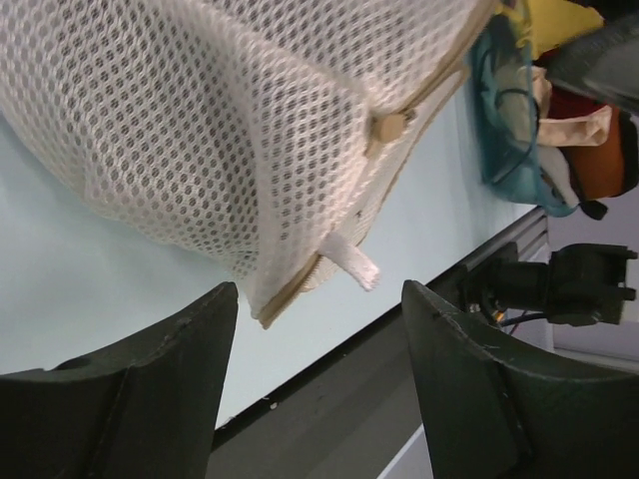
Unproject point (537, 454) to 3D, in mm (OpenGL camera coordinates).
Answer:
(35, -35, -61)

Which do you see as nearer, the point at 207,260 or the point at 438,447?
the point at 438,447

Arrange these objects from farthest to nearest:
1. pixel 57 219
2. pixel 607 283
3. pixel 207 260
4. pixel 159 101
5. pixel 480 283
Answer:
pixel 480 283 → pixel 607 283 → pixel 207 260 → pixel 57 219 → pixel 159 101

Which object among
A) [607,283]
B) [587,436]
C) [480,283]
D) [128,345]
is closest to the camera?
[587,436]

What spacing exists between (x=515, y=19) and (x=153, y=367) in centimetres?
47.9

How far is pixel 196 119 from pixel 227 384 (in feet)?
0.490

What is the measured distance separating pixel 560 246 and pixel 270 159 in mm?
768

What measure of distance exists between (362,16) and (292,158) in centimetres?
4.8

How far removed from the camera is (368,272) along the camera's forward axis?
0.146 m

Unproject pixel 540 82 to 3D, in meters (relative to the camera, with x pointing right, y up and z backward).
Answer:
(0.251, 0.174, -0.440)

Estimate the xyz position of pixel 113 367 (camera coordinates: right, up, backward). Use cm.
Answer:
(-3.7, -2.4, -7.0)

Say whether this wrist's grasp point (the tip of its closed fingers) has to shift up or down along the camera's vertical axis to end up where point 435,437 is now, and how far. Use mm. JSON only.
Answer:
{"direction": "down", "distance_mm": 38}

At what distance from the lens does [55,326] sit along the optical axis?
158mm

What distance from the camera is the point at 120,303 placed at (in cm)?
17.7

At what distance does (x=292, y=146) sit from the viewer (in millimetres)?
126

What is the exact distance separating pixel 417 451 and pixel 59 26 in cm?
41.5

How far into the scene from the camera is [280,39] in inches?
4.86

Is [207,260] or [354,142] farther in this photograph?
[207,260]

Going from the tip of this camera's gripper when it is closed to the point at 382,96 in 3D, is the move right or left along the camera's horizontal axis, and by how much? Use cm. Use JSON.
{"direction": "right", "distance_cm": 2.2}

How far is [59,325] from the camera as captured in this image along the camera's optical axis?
160 millimetres

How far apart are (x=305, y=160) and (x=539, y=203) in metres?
0.427

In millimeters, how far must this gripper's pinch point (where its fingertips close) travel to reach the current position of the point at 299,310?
120

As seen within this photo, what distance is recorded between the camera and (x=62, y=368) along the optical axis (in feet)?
0.234

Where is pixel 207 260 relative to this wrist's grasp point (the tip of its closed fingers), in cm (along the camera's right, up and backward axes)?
(-5.8, 0.4, -6.1)

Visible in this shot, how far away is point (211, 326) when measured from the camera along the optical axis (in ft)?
0.375

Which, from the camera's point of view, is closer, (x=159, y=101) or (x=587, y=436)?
(x=587, y=436)

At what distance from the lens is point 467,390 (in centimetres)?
8.3
